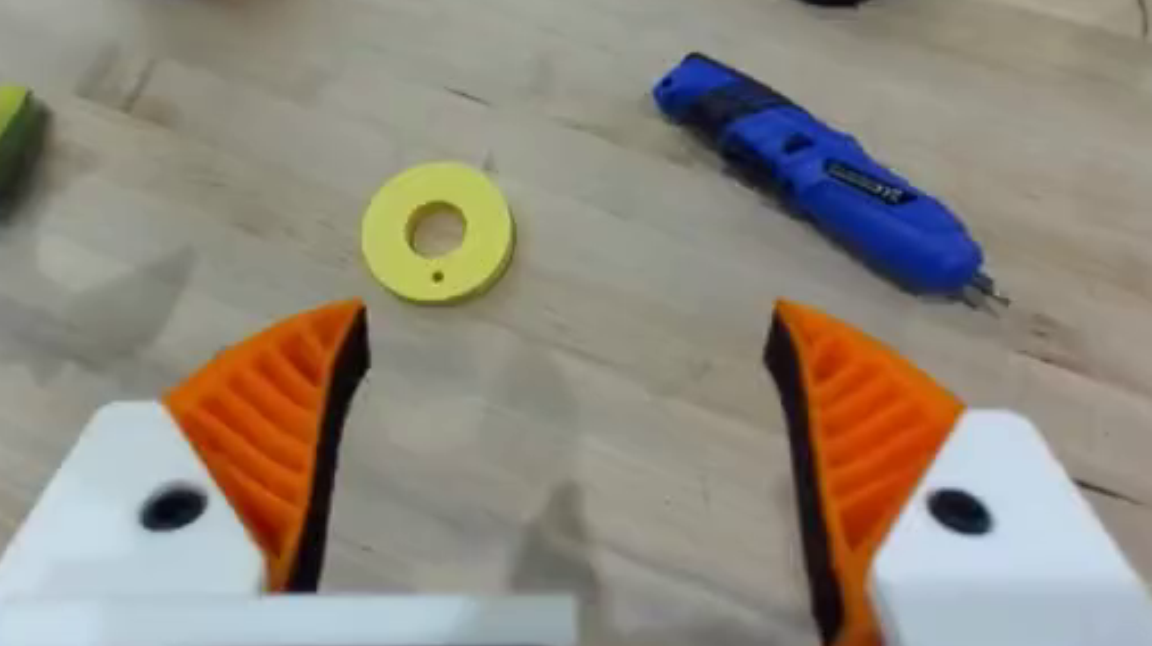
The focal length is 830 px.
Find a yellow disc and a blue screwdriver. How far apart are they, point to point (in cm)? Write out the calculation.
Yellow disc: pixel (440, 185), depth ~ 50.4 cm
Blue screwdriver: pixel (791, 153), depth ~ 47.3 cm
Offset in the image plane ~ 20.3 cm
Depth offset = 50.4 - 47.3 = 3.1 cm
Distance = sqrt(offset in the image plane**2 + depth offset**2) = sqrt(20.3**2 + 3.1**2) = 20.5 cm
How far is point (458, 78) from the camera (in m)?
0.547
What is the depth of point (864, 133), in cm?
51.1
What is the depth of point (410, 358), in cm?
48.3
